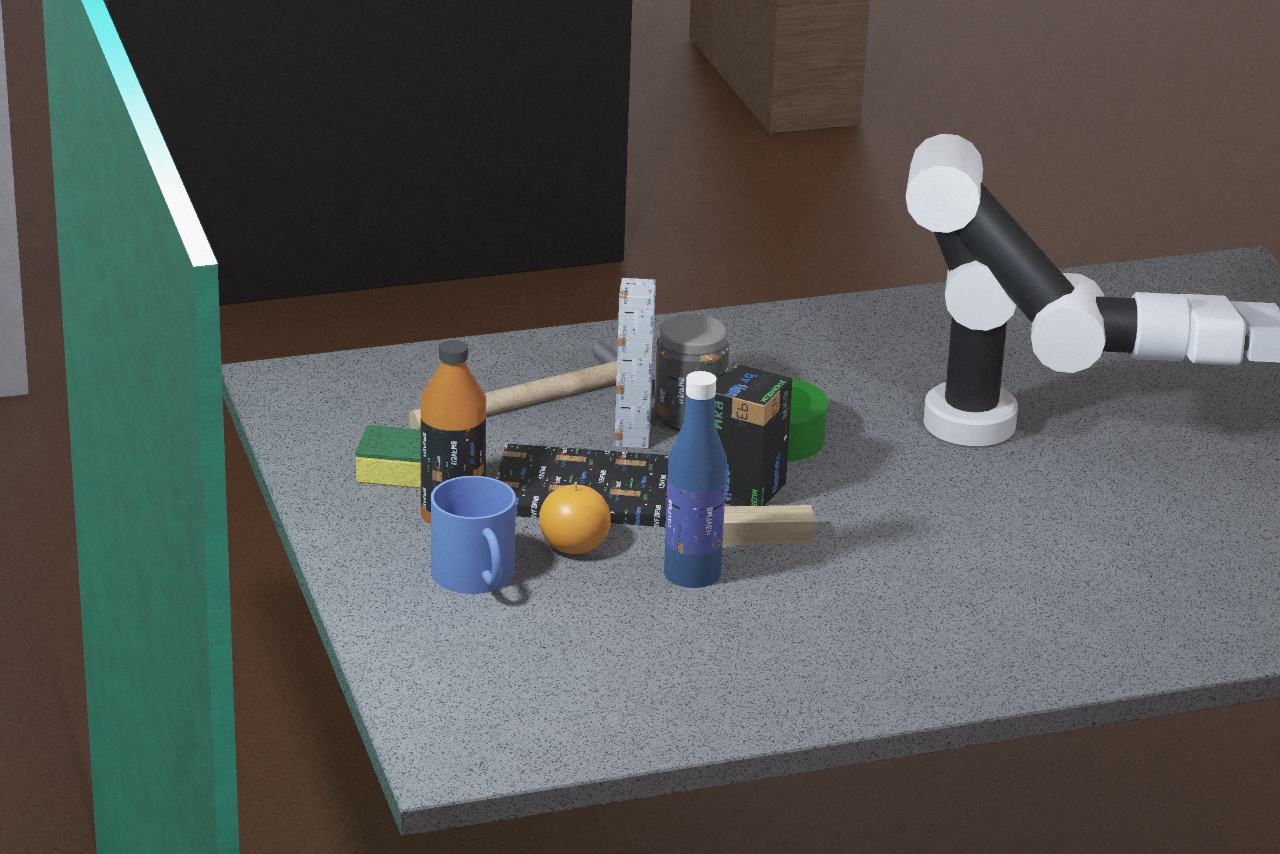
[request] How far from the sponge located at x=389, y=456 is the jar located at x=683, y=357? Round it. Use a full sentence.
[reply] The jar located at x=683, y=357 and the sponge located at x=389, y=456 sit about 1 ft from each other.
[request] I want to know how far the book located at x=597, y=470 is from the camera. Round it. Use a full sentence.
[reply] The distance from the camera to the book located at x=597, y=470 is 11 ft.
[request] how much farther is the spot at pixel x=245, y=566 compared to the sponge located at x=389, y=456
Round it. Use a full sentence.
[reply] The spot at pixel x=245, y=566 is farther from the camera than the sponge located at x=389, y=456 by 4 ft.
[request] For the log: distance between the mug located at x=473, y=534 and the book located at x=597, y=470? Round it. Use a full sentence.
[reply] Measured point to point, the mug located at x=473, y=534 and the book located at x=597, y=470 are 1 ft apart.
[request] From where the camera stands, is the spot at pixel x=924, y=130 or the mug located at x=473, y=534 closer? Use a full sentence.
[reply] For the spot at pixel x=924, y=130 versus the mug located at x=473, y=534, closer to the camera is the mug located at x=473, y=534.
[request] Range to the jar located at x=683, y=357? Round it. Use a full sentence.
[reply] The jar located at x=683, y=357 has a depth from the camera of 12 ft.
